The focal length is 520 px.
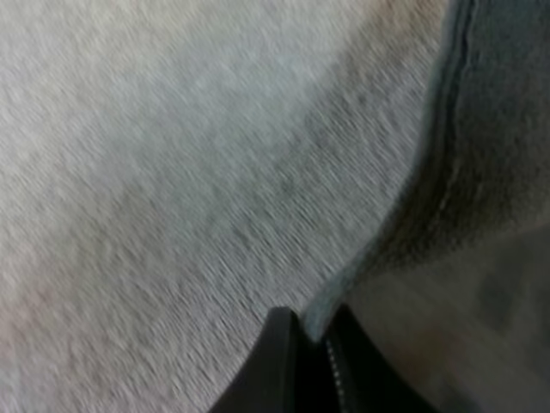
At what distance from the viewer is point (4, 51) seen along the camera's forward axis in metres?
0.26

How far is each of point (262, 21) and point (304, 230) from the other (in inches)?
4.10

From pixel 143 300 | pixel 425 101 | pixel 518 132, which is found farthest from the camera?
pixel 143 300

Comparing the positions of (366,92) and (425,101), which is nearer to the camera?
(425,101)

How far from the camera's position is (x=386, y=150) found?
0.819 feet

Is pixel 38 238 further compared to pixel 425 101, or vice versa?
pixel 38 238

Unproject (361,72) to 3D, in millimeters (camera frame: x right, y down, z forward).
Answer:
(36, -69, 253)

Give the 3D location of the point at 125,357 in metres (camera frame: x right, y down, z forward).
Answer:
(-0.076, 0.067, 0.249)

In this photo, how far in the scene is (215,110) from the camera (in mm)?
255

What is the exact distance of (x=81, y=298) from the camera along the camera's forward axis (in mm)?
253

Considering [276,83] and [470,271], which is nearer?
[470,271]

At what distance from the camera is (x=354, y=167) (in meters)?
0.25

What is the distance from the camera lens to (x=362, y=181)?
24.9 cm

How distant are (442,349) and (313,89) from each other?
0.437ft

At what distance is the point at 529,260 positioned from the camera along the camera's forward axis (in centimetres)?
19.0

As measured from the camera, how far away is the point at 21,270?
25.5 cm

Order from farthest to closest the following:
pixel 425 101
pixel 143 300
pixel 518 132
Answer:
pixel 143 300 > pixel 425 101 > pixel 518 132

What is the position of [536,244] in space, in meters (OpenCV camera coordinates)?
(0.091, 0.010, 0.191)

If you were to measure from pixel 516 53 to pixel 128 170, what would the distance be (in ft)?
0.58

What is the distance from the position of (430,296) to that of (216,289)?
103 millimetres

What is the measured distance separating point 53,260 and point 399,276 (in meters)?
0.17

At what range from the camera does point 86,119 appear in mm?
259
